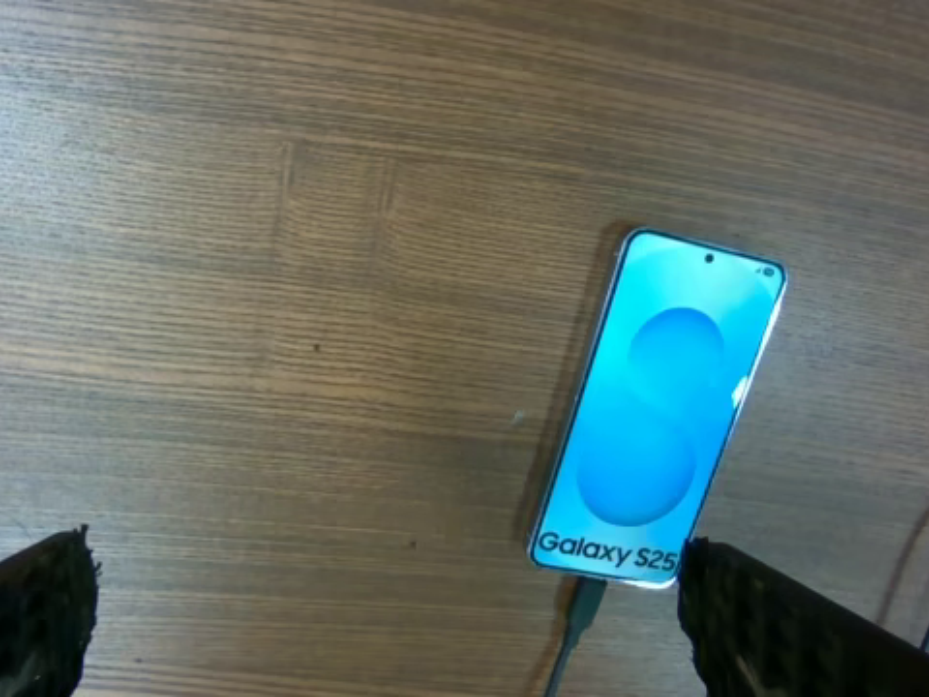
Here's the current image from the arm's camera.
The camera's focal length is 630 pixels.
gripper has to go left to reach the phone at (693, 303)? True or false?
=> false
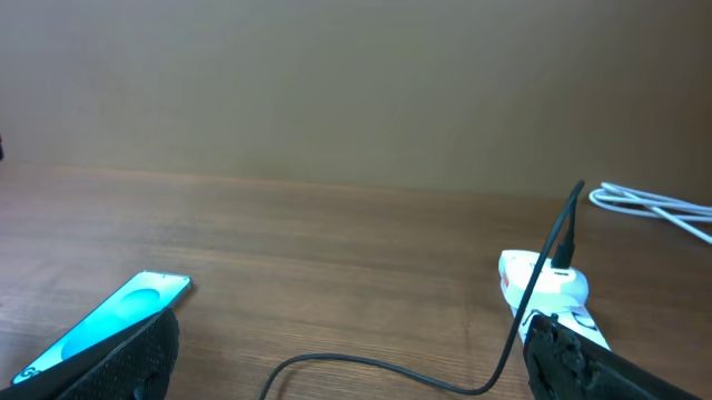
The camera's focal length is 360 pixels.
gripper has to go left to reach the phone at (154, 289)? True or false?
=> true
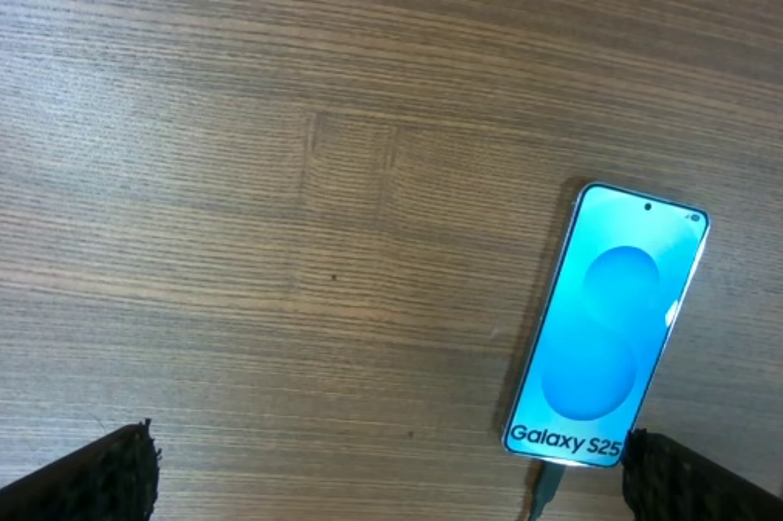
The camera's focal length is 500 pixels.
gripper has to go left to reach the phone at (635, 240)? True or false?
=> false
